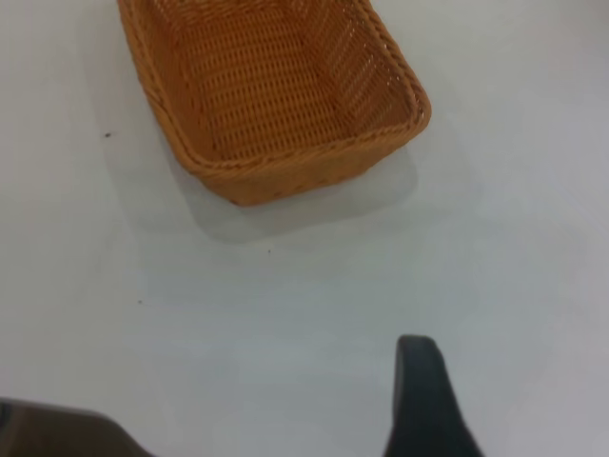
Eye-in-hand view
distance from the spot at pixel (x=75, y=235) to the basket near (x=272, y=90) (centimeters)? Just the number.
=> 22.3
Tell me the distance from the viewpoint to the table near (x=285, y=315). (in centimeters) Just the number.
=> 44.7
Tell me how far into the scene the basket near (x=272, y=90) sits, measured from the camera. (in centimeters) Just the number.
=> 55.3
